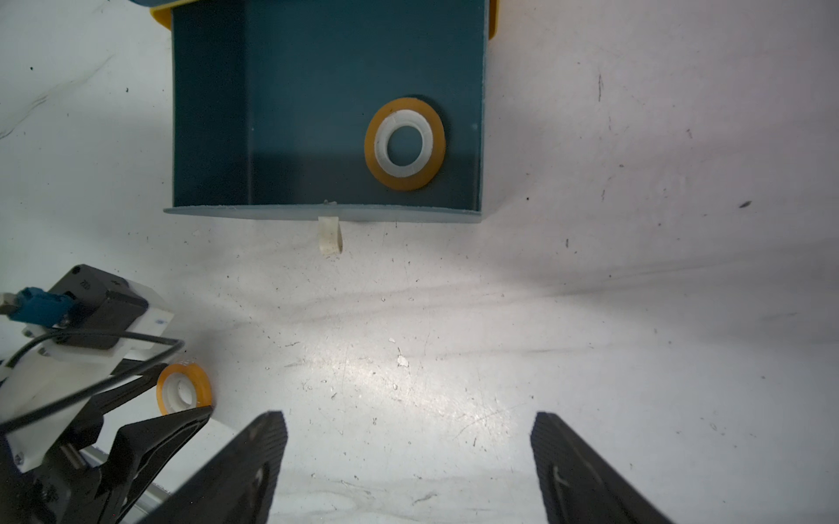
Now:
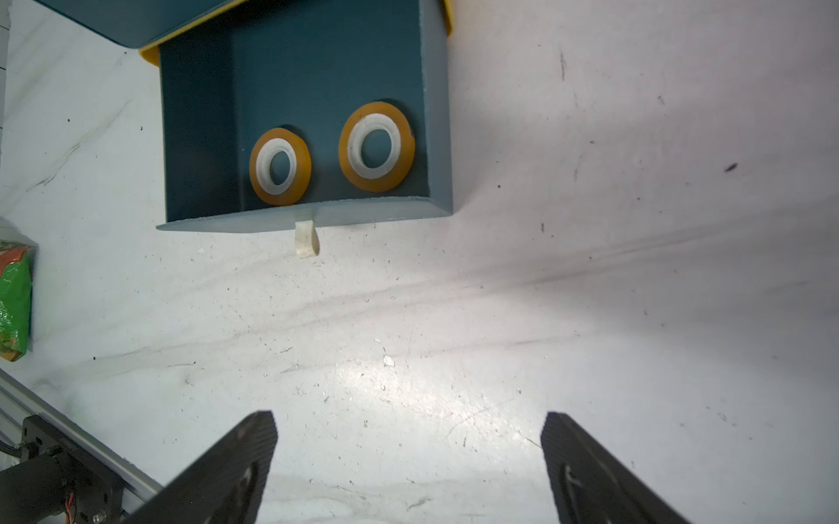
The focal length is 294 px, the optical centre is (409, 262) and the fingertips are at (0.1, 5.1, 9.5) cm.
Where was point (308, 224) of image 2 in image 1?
[333, 221]
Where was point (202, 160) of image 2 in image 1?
[212, 137]
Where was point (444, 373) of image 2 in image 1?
[458, 375]
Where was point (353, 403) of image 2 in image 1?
[362, 400]
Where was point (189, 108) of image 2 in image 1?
[201, 80]
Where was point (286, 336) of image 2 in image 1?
[292, 330]
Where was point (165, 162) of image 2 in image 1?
[173, 138]
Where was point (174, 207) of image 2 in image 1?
[181, 188]
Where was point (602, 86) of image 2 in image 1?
[635, 113]
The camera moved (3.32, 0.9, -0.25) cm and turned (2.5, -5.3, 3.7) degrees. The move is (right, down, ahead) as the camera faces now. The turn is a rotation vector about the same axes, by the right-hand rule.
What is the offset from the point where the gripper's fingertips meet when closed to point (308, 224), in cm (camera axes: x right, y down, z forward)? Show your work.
Match in image 1: (333, 221)
Lens distortion: small
Without the rotation = (333, 221) rotated by (-2.5, 5.3, -3.7) degrees = (360, 239)
Shift in x = 360 - 308 = 52 px
Pixels from centre = 360 - 409 = -49 px
Depth = (focal length * move right - pixels from centre * move ahead) / shift = (294 * 3.32 - (-49) * (-0.25)) / 52 = (976.08 - 12.25) / 52 = 963.83 / 52 = 18.5 cm
Right of the camera ≈ -6.4 cm
Down from the camera ≈ -2.2 cm
Offset = (right, down, depth) - fingertips = (-6.4, -2.2, 18.5) - (0.1, 5.1, 9.5) = (-6.5, -7.3, 9.0) cm
If I closed now, would that point be between the fingertips? no
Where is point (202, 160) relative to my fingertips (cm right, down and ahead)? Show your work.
Match in image 1: (212, 137)
Lens distortion: small
Without the rotation = (212, 137) rotated by (-2.5, 5.3, -3.7) degrees = (245, 169)
Shift in x = 245 - 202 = 43 px
Pixels from centre = 245 - 409 = -164 px
Depth = (focal length * move right - pixels from centre * move ahead) / shift = (294 * 3.32 - (-164) * (-0.25)) / 43 = (976.08 - 41) / 43 = 935.08 / 43 = 21.7 cm
Right of the camera ≈ -15.3 cm
Down from the camera ≈ -7.0 cm
Offset = (right, down, depth) - fingertips = (-15.3, -7.0, 21.7) - (0.1, 5.1, 9.5) = (-15.4, -12.1, 12.2) cm
If I closed now, would that point be between the fingertips? no
